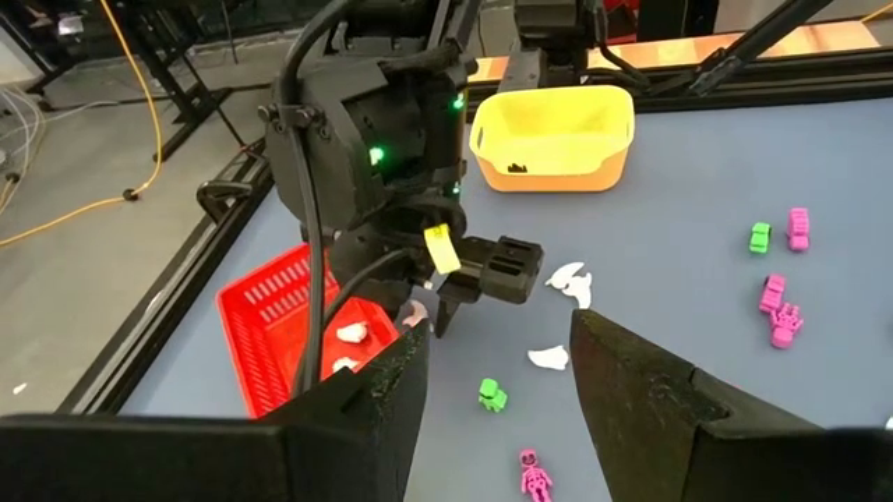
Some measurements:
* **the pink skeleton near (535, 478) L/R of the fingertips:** Right.
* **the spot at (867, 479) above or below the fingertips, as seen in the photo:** Below.
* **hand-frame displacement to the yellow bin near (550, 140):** 10.2 cm to the right, 0.4 cm up, 43.2 cm forward.
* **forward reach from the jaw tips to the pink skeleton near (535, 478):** 12.3 cm.
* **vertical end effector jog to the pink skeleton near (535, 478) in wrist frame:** 17.5 cm down.
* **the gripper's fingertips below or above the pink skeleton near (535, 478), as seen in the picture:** Above.
